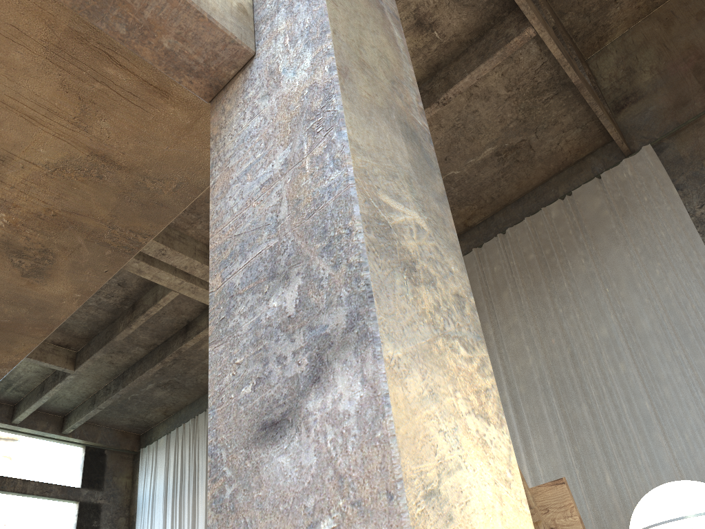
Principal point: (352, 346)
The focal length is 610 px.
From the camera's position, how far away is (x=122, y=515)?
1877cm

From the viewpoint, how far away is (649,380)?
30.5ft

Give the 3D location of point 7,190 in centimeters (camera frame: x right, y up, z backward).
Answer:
(-211, 95, -369)

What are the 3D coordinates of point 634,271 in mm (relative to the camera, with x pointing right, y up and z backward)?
(4650, 1230, -9979)

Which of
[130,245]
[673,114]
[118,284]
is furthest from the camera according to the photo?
[118,284]

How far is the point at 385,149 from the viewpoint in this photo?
2.11 m

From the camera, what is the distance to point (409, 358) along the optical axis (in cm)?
160

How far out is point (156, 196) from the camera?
153 inches

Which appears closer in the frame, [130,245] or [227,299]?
[227,299]

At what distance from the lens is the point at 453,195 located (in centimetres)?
1204

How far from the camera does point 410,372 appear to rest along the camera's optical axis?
1580 mm

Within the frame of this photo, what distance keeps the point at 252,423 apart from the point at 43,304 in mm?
3641

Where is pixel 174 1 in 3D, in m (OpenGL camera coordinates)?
(-0.69, 1.33, -2.33)

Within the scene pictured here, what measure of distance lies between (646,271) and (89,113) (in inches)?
356

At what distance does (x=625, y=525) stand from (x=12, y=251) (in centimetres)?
856

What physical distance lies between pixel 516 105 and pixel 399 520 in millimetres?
10449

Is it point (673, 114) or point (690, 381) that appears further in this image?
point (673, 114)

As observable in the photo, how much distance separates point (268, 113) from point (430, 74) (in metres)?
8.23

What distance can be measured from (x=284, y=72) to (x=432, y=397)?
146 cm

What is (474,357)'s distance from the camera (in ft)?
6.29

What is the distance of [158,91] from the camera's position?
10.6ft

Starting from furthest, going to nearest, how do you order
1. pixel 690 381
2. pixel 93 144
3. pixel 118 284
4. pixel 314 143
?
1. pixel 118 284
2. pixel 690 381
3. pixel 93 144
4. pixel 314 143
